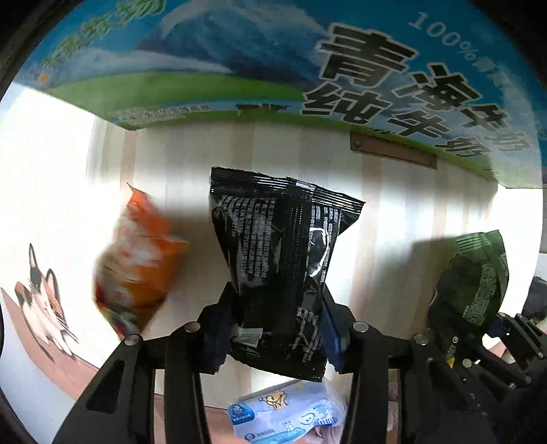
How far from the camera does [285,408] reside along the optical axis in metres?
0.120

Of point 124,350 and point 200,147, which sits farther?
point 200,147

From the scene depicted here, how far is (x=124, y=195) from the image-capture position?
0.101 m

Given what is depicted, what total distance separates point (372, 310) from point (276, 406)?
105mm

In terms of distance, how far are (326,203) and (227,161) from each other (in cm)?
5.3

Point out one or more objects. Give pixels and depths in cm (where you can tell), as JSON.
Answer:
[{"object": "pale striped table", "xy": [386, 219], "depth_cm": 10.4}, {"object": "blue-and-white tissue pack", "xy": [287, 413]}]

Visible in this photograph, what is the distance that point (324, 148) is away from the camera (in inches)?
3.89

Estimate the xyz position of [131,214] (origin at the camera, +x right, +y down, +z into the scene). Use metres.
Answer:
(-0.083, -0.010, 0.102)

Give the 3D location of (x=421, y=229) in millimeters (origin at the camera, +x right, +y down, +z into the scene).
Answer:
(89, -1, 105)

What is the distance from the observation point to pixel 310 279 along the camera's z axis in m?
0.096

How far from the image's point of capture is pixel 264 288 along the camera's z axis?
0.319 feet

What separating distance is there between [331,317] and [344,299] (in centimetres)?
2.8

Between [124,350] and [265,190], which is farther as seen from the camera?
[265,190]

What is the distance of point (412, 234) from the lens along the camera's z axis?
0.105 metres

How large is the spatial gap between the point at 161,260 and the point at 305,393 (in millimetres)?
136

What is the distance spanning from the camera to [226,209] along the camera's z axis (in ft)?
0.337

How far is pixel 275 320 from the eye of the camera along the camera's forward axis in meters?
0.097
